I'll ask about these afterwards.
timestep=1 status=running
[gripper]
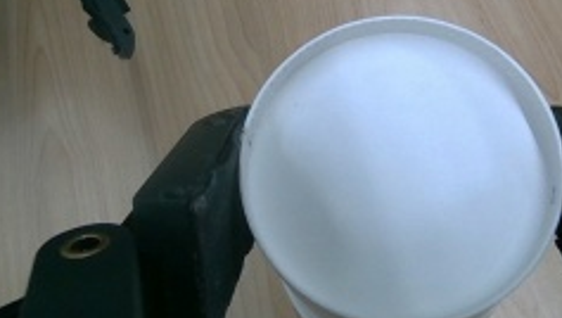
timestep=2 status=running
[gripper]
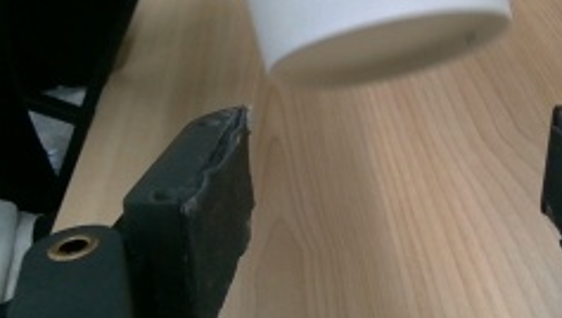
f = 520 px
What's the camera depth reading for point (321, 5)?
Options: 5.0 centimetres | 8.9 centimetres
8.9 centimetres
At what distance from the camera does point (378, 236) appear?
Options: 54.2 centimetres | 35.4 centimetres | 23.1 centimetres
23.1 centimetres
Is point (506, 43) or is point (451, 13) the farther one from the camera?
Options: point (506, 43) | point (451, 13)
point (506, 43)
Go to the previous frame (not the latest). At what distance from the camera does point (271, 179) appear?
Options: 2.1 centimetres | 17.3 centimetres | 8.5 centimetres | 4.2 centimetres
8.5 centimetres
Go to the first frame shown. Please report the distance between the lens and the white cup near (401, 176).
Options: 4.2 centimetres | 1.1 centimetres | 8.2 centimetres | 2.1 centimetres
8.2 centimetres
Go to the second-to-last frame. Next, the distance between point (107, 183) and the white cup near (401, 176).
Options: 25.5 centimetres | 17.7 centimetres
25.5 centimetres
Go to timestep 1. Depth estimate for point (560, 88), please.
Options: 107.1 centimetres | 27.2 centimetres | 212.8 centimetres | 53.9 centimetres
27.2 centimetres
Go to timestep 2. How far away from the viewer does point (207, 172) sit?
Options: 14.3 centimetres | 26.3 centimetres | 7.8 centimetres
7.8 centimetres
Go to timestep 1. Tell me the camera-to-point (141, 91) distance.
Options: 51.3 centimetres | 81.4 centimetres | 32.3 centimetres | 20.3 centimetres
32.3 centimetres
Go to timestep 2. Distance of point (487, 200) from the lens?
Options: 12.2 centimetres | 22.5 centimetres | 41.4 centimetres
22.5 centimetres
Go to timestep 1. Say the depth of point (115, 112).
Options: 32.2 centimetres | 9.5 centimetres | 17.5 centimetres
32.2 centimetres
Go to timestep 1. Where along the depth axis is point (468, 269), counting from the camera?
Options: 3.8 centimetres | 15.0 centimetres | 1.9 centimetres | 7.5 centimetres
7.5 centimetres
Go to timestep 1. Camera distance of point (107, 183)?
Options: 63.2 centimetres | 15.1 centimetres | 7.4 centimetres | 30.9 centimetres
30.9 centimetres
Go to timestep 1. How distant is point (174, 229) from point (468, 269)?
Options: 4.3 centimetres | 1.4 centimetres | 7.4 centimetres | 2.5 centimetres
4.3 centimetres
